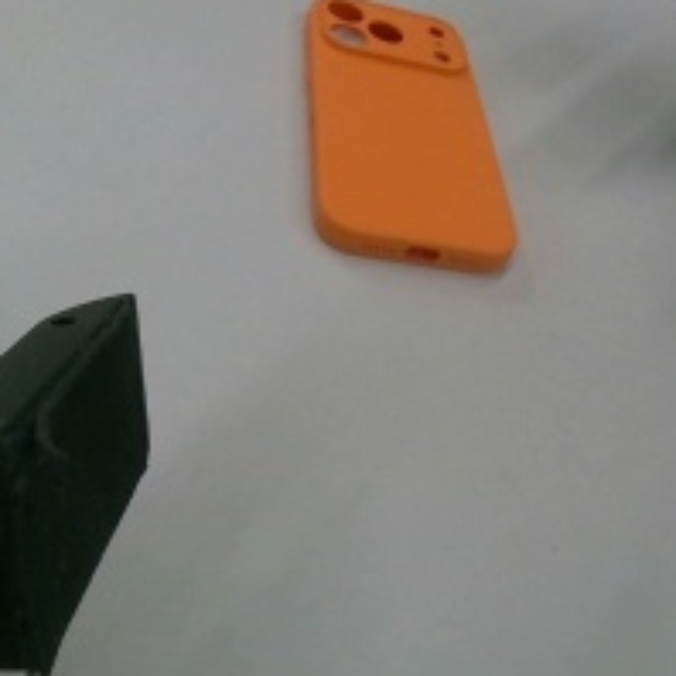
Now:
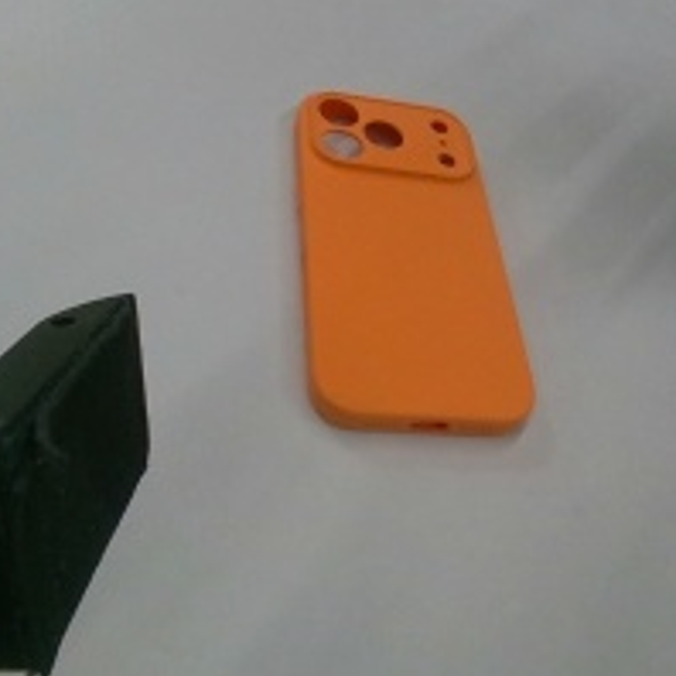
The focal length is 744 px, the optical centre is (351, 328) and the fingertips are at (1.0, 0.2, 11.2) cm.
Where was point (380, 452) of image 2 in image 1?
[378, 274]
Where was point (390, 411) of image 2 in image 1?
[389, 233]
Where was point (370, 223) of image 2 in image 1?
[372, 96]
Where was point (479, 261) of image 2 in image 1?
[470, 134]
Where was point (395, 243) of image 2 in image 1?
[395, 113]
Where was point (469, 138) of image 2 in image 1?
[462, 43]
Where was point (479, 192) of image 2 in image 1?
[470, 84]
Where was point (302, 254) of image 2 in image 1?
[310, 114]
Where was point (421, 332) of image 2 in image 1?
[417, 180]
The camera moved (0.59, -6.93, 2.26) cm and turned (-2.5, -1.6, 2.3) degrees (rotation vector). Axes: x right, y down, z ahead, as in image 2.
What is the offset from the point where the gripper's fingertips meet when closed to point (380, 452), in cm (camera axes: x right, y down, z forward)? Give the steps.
In image 1: (378, 274)
Lens distortion: small
With the camera's turn undone = (378, 274) rotated by (2.5, 1.6, -2.3) degrees = (396, 240)
Shift in y = 240 - 452 = -212 px
Pixels from centre = 240 - 328 = -88 px
Depth = (focal length * move down - pixels from centre * move ahead) / shift = (744 * (-6.93) - (-88) * 2.26) / (-212) = (-5155.92 - (-198.88)) / (-212) = -4957.04 / (-212) = 23.4 cm
Right of the camera = (x - centre x) * depth / focal length = (380 - 351) * 23.4 / 744 = 0.9 cm
Down from the camera = (y - centre y) * depth / focal length = (452 - 328) * 23.4 / 744 = 3.9 cm
From the fingertips = (right, down, depth) - fingertips = (0.9, 3.9, 23.4) - (1.0, 0.2, 11.2) = (-0.1, 3.7, 12.2) cm
Would closing now pinch that exact spot? no
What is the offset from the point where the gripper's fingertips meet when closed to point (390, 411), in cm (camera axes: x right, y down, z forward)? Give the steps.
In image 1: (389, 233)
Lens distortion: small
With the camera's turn undone = (389, 233) rotated by (2.5, 1.6, -2.3) degrees = (406, 198)
Shift in y = 198 - 411 = -213 px
Pixels from centre = 198 - 328 = -130 px
Depth = (focal length * move down - pixels from centre * move ahead) / shift = (744 * (-6.93) - (-130) * 2.26) / (-213) = (-5155.92 - (-293.8)) / (-213) = -4862.12 / (-213) = 22.8 cm
Right of the camera = (x - centre x) * depth / focal length = (390 - 351) * 22.8 / 744 = 1.2 cm
Down from the camera = (y - centre y) * depth / focal length = (411 - 328) * 22.8 / 744 = 2.5 cm
From the fingertips = (right, down, depth) - fingertips = (1.2, 2.5, 22.8) - (1.0, 0.2, 11.2) = (0.2, 2.3, 11.6) cm
Would closing now pinch that exact spot? no
